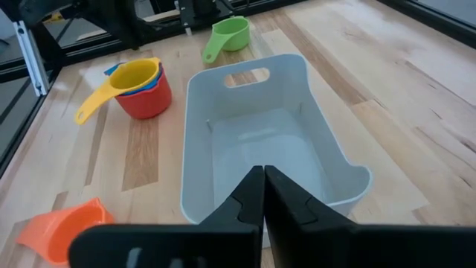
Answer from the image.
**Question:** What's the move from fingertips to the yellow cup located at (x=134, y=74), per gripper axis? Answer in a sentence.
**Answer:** I'd say 18.2cm to the left, 1.5cm up and 29.2cm forward.

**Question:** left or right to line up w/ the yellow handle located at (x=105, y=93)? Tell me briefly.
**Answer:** Going by the photo, left.

